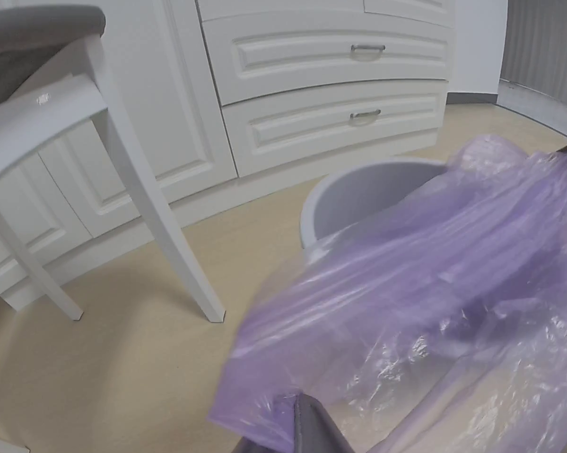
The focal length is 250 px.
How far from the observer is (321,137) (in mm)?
671

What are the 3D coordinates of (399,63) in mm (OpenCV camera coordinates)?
(327, -490, 619)

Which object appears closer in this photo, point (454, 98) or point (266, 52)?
point (266, 52)

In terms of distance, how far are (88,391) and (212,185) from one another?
1.728 ft

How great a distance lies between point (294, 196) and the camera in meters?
0.689

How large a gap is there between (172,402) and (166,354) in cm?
9.0

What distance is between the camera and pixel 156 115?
474 millimetres

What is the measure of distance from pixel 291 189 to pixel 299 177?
0.045 m

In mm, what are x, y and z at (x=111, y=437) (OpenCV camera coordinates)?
(-277, 313, 243)

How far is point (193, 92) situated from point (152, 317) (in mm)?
468

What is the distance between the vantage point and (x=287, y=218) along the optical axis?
0.611 m

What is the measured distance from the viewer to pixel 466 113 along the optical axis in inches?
51.82

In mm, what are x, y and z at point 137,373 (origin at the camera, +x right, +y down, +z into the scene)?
(-255, 240, 333)

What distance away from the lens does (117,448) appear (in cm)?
22.9

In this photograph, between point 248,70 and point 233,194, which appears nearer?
point 248,70

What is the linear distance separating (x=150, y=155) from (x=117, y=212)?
15.9 centimetres

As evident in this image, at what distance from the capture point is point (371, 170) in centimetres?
25.4

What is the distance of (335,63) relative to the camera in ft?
1.845

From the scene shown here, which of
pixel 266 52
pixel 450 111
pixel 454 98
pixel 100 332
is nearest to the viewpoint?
pixel 100 332

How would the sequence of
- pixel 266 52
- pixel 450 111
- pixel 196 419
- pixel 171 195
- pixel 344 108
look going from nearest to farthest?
pixel 196 419, pixel 266 52, pixel 171 195, pixel 344 108, pixel 450 111

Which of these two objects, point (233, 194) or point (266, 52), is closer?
point (266, 52)

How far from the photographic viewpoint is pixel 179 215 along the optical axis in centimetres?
62.5

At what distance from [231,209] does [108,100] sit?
497 mm
